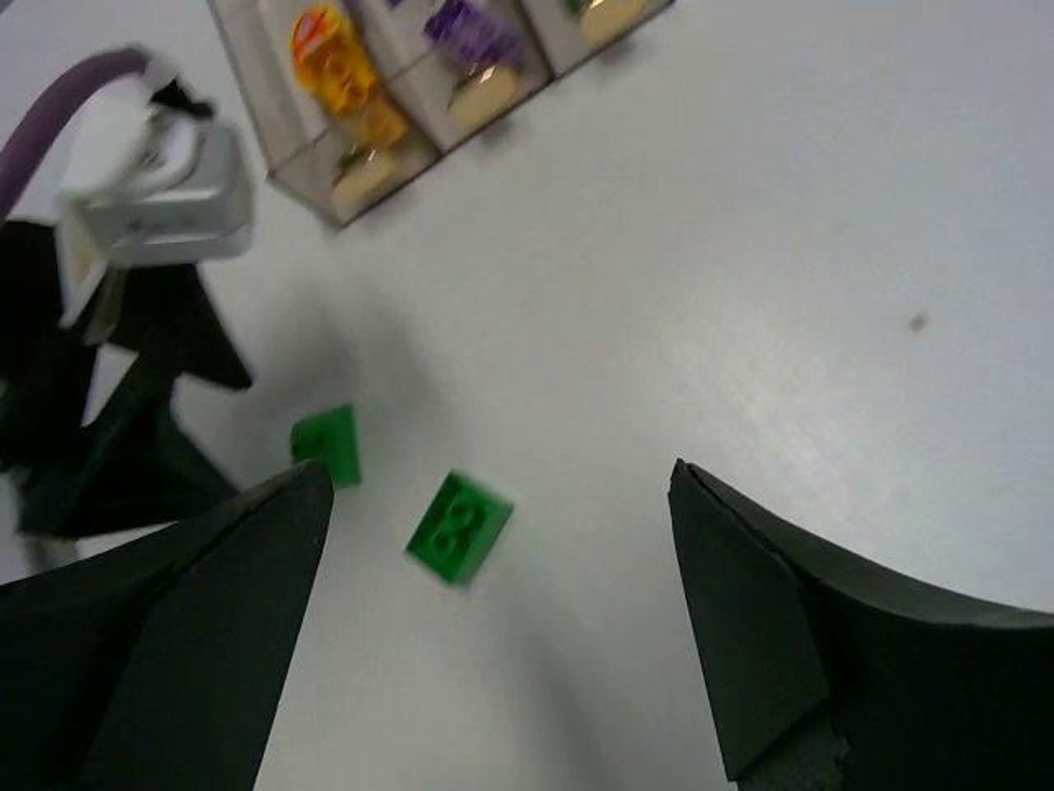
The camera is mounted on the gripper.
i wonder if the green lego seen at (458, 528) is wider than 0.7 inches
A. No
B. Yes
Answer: B. Yes
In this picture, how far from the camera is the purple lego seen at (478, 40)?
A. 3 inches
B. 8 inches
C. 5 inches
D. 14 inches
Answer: D. 14 inches
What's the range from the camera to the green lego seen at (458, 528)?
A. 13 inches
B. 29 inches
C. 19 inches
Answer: A. 13 inches
